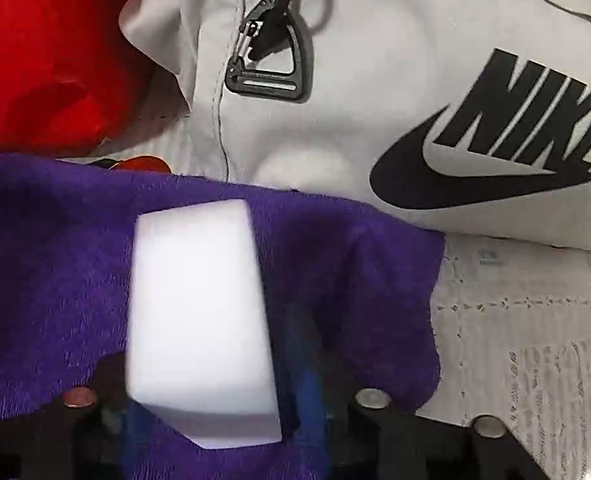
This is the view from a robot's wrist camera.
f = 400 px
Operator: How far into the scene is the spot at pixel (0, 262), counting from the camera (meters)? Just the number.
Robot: 0.168
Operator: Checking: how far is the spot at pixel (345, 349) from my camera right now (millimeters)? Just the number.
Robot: 136
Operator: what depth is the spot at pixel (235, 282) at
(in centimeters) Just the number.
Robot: 9.0
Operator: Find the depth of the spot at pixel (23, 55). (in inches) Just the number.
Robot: 5.4
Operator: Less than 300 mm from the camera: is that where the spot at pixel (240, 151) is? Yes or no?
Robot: Yes.
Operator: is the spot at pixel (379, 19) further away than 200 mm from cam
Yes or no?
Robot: No.
